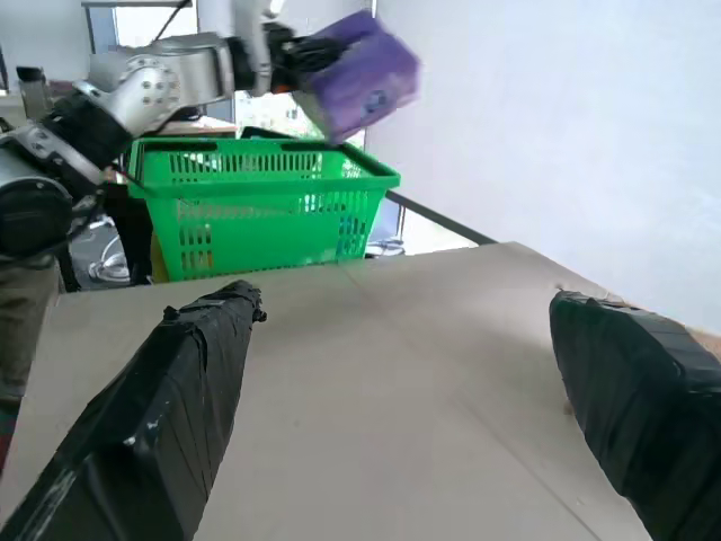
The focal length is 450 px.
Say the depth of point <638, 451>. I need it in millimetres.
approximately 69 millimetres
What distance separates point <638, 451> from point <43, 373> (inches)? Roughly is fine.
approximately 19 inches
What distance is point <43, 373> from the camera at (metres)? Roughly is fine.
approximately 0.41 metres
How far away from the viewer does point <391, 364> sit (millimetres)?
approximately 485 millimetres
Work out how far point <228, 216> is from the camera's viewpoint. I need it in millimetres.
approximately 662 millimetres
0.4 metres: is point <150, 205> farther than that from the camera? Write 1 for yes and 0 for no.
1
